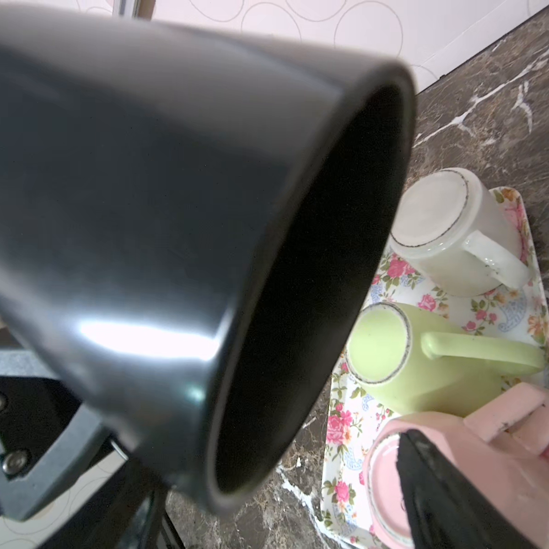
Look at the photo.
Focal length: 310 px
For the next grasp on the floral tray at [507, 313], shift left or shift right?
Right
How far are the pincers' tips from the pink mug at [498, 460]? Roughly is fine.
127mm
how far forward along the tool axis is the floral tray at [507, 313] relative to the finger tips
Roughly is fine.
153mm
